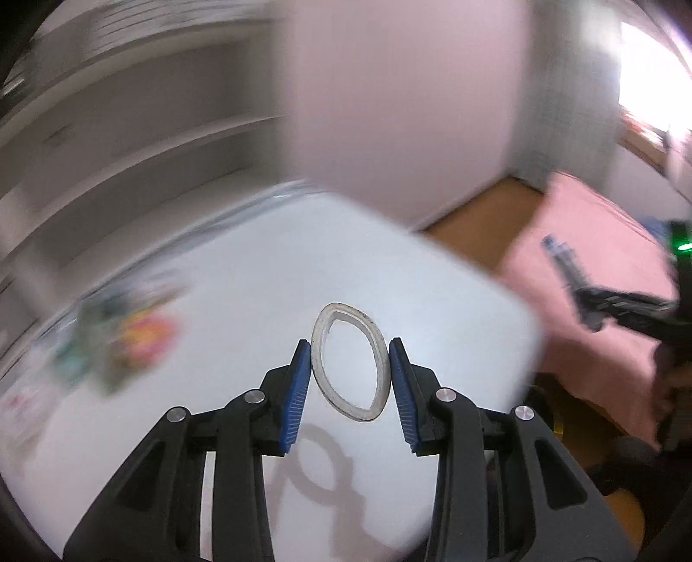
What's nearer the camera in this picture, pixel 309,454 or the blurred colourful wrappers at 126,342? Pixel 309,454 is in front.
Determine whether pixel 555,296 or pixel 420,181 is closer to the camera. Going with pixel 555,296.
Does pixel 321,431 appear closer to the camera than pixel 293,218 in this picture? yep
